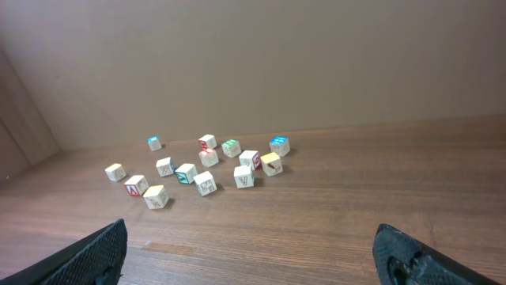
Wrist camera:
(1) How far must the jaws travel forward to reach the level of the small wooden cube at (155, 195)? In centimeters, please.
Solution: 29.7
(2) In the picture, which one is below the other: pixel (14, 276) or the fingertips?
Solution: pixel (14, 276)
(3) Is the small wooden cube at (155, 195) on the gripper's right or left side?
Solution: left
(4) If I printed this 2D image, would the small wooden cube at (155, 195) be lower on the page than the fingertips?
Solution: no
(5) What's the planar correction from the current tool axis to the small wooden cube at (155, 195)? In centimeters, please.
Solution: 16.9 left, 20.1 down
